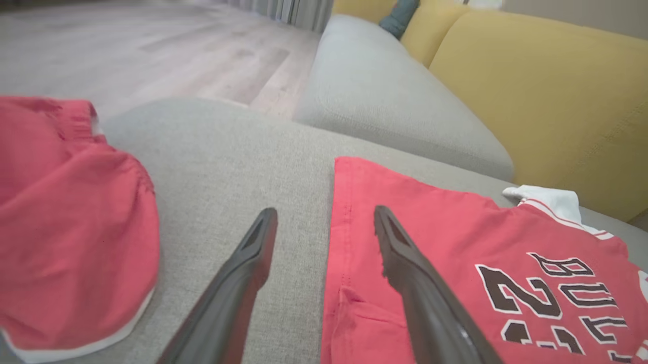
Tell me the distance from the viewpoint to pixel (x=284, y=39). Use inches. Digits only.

94.9

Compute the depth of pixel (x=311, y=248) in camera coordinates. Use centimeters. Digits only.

19.8

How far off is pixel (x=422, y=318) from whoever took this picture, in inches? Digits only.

2.5

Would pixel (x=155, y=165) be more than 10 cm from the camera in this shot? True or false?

true

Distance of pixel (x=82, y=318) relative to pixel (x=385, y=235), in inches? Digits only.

5.6

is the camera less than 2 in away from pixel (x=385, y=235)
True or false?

false

